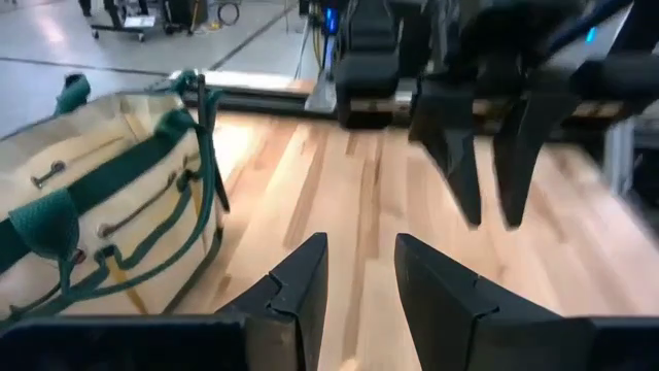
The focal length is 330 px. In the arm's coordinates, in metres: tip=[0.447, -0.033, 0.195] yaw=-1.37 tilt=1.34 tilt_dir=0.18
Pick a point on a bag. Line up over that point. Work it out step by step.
Bag: pixel (110, 230)
Spot straight below the gripper: below the picture
Offset right in the picture ~ -0.140 m
Offset up in the picture ~ 0.070 m
Picture right, in the arm's axes = (cos(yaw), sin(yaw)) = (cos(-1.37), sin(-1.37)) = (0.199, -0.980)
Picture up, in the arm's axes = (-sin(yaw), cos(yaw)) = (0.980, 0.199)
Move = offset right * picture right + offset up * picture up = -0.140 * (0.199, -0.980) + 0.070 * (0.980, 0.199) = (0.041, 0.151) m
Target = tip + move = (0.447, -0.033) + (0.041, 0.151) = (0.488, 0.118) m
Length of the move = sqrt(0.041**2 + 0.151**2) = 0.156 m
Already lined up (within 0.02 m)? 0.156 >= 0.02, so no
